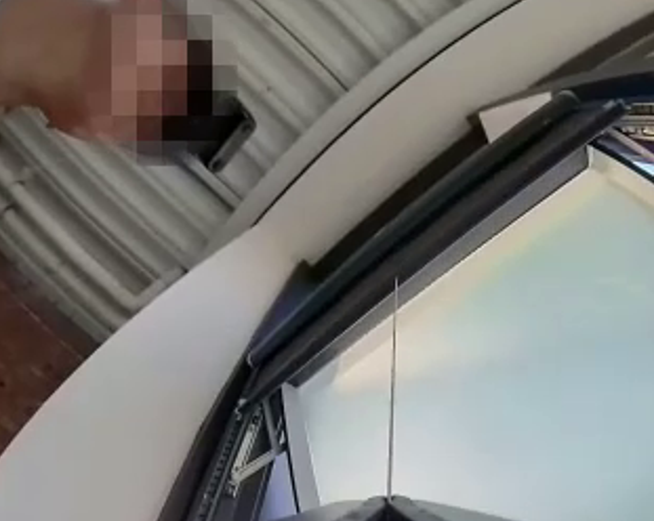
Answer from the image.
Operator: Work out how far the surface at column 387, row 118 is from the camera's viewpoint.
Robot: 1203 mm.
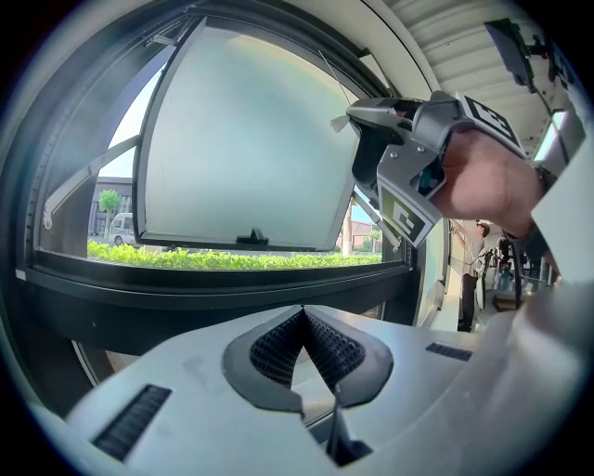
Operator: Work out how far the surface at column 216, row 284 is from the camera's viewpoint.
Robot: 130 mm.
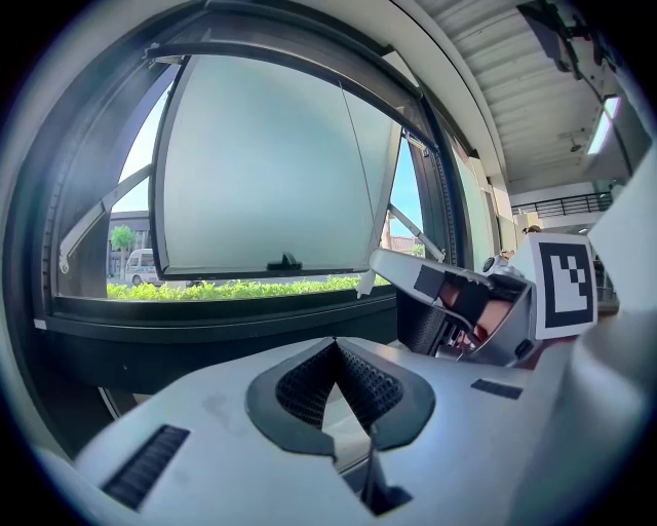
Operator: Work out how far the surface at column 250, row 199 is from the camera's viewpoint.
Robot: 399 mm.
